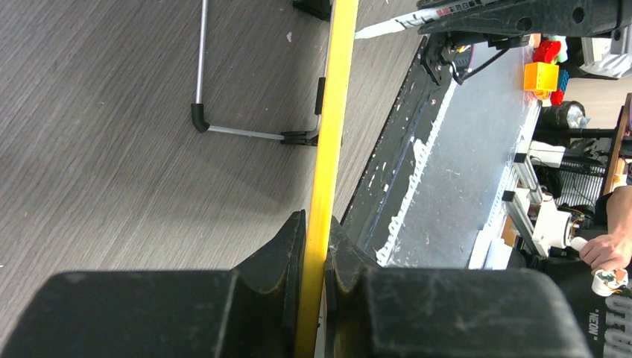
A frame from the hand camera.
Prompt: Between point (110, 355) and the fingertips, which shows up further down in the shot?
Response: Point (110, 355) is further down in the shot.

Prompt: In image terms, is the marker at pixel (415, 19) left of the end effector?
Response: no

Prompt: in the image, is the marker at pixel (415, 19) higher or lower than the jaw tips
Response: In the image, the marker at pixel (415, 19) appears higher than the jaw tips.

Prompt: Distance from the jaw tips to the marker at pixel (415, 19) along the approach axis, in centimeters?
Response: 16.3 cm more.

